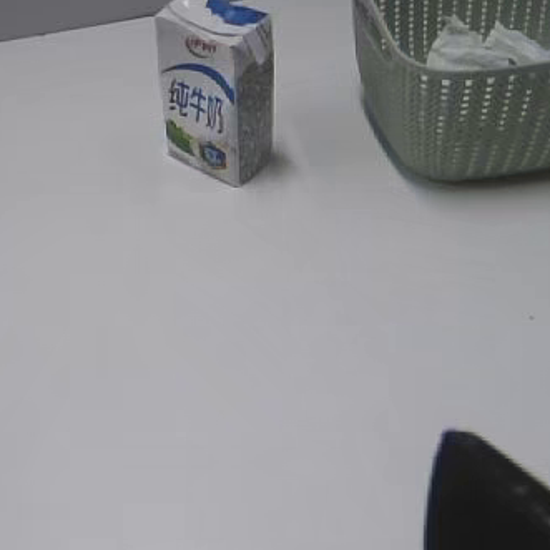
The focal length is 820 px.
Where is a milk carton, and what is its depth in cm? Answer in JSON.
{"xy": [216, 90], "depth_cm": 48.2}
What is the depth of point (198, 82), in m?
0.490
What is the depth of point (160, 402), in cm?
41.8
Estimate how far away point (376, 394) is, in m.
0.410
